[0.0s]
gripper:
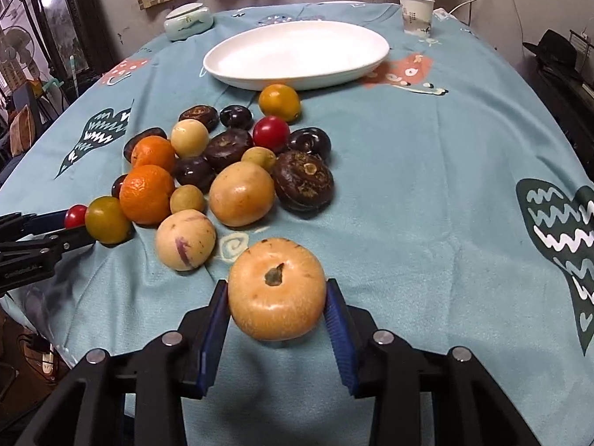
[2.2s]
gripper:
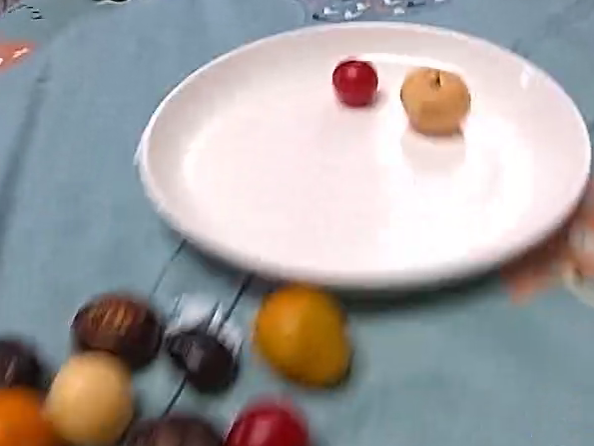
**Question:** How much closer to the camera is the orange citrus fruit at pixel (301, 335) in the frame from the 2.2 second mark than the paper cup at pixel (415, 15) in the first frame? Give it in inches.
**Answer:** 3.8 inches.

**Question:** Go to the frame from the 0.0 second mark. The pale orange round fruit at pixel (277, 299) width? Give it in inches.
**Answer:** 1.7 inches.

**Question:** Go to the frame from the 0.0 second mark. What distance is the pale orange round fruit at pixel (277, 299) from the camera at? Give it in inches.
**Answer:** 4.1 inches.

